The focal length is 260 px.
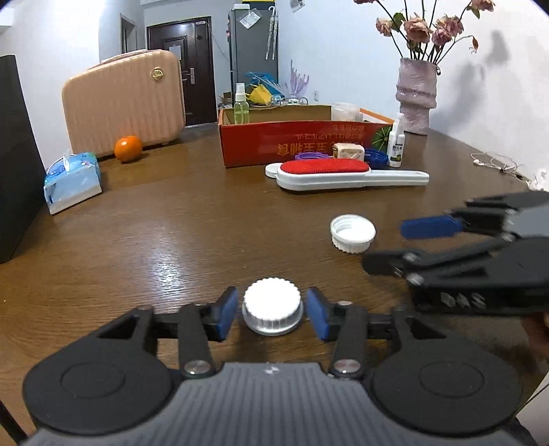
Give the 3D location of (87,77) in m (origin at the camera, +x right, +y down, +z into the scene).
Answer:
(-0.423, -0.346, 0.390)

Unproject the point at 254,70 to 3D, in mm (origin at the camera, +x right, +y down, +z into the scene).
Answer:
(-227, -1904, 2641)

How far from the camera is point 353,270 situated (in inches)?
8.09

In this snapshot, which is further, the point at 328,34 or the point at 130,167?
the point at 328,34

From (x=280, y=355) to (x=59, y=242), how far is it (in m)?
0.30

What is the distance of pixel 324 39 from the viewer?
148.6cm

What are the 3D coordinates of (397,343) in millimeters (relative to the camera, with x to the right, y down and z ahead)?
(42, 38, 72)

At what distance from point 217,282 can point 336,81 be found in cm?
173.8

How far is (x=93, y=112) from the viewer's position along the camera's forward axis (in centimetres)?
44.1

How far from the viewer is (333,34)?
4.433 ft

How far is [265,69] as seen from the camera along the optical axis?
266.0 cm

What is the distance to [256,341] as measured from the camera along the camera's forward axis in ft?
0.50

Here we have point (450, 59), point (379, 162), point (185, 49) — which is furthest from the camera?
point (185, 49)

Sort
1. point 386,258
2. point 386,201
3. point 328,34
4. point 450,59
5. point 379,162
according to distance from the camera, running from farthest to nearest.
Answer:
point 328,34, point 450,59, point 379,162, point 386,201, point 386,258

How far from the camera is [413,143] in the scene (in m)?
0.56

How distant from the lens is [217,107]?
430.0cm

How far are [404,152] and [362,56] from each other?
3.477ft

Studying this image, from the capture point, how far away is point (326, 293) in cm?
18.7

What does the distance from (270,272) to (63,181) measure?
35.6cm

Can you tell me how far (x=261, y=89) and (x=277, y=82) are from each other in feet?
1.47

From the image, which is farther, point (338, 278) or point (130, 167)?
point (130, 167)

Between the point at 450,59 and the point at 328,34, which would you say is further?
the point at 328,34

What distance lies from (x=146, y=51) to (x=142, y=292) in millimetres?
596
